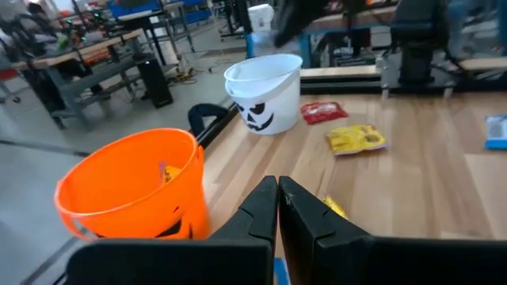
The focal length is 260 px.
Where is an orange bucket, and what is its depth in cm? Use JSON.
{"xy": [129, 192], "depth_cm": 33.9}
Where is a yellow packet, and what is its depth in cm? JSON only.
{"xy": [354, 138], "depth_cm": 41.5}
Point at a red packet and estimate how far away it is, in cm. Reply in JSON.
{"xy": [319, 112], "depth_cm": 51.2}
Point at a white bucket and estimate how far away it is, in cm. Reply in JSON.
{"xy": [275, 98], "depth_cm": 44.0}
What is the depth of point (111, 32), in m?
3.471
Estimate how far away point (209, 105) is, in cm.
55.7
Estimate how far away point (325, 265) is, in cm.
5.5
